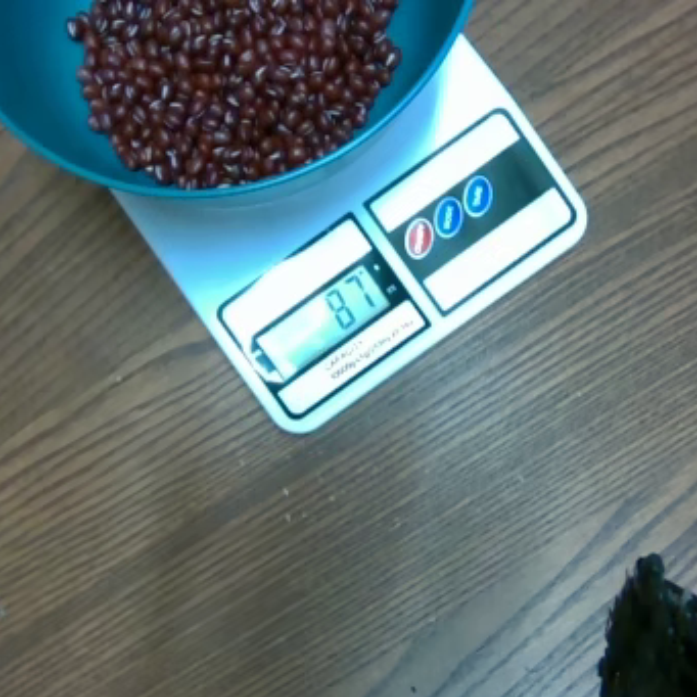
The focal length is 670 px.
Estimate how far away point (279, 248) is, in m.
0.266
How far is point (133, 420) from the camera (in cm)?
28.8
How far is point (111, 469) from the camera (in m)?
0.287
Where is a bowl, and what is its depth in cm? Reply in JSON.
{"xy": [15, 52], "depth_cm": 22.6}
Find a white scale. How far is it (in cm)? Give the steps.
Position in the image: (334, 268)
Edge pixels: (203, 319), (514, 103)
Size in pixels = √((514 − 203)² + (319 − 103)²) = 379 px
Real size ≈ 15.1 cm
Depth = focal length × real size ÷ size in pixels = 670 × 15.1 ÷ 379 = 26.7 cm
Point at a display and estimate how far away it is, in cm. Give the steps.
Position in the image: (352, 303)
Edge pixels: (271, 359), (376, 285)
Size in pixels = √((376 − 271)² + (359 − 285)²) = 128 px
Real size ≈ 5.2 cm
Depth = focal length × real size ÷ size in pixels = 670 × 5.2 ÷ 128 = 27.2 cm
